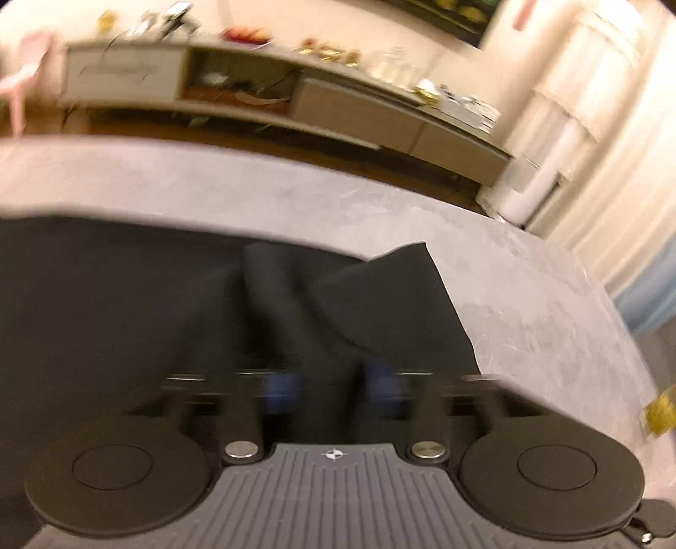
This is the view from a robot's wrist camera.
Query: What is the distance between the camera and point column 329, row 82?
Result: 113.0 centimetres
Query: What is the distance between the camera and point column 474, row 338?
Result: 26.2 centimetres
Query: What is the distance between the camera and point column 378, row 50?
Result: 129.8 centimetres
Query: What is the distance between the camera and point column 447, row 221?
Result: 38.6 centimetres
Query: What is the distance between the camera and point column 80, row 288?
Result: 14.5 centimetres
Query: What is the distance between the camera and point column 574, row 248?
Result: 148.9 centimetres
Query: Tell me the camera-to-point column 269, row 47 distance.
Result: 113.5 centimetres
